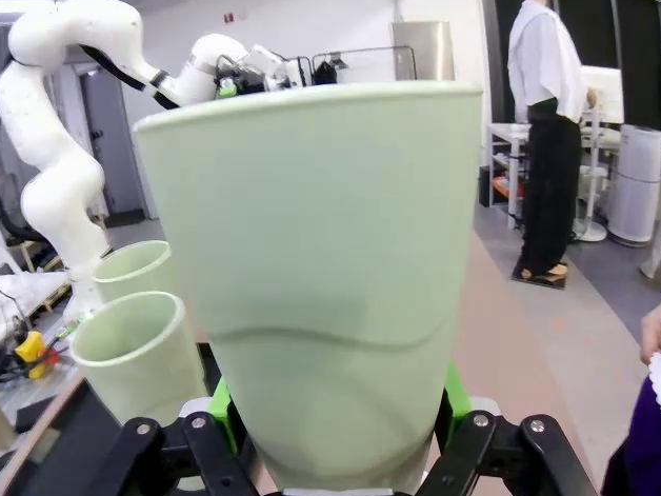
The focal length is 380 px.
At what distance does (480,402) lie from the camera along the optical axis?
10.2 centimetres

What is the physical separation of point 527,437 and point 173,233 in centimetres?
9.8

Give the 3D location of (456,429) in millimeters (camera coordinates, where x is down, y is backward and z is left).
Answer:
(52, -97, -36)

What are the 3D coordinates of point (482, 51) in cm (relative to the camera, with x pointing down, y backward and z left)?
(-204.1, -336.8, -155.5)

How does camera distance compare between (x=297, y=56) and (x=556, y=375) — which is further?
(x=297, y=56)

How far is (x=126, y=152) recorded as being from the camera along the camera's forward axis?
13.712ft

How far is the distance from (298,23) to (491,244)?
2793mm

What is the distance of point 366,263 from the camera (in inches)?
2.66

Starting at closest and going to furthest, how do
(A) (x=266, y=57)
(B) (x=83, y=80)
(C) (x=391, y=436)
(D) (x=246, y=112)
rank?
(D) (x=246, y=112)
(C) (x=391, y=436)
(A) (x=266, y=57)
(B) (x=83, y=80)

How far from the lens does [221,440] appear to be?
0.088 m

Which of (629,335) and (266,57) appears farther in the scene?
(629,335)

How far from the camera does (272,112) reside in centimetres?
5.6

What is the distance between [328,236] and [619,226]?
298.3 centimetres

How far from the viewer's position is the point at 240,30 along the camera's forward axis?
11.228 feet

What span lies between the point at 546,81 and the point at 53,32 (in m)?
1.885

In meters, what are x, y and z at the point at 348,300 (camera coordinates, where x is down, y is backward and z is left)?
(0.010, -0.071, -0.003)

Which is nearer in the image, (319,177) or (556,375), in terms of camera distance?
(319,177)

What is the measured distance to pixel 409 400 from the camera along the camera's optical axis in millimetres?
89

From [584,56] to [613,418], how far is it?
3.720m

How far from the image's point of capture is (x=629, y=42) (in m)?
2.778

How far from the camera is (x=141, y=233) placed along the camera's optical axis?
12.090 ft

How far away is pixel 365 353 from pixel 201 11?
436.1 cm

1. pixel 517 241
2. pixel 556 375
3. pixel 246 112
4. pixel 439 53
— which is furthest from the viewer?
pixel 439 53
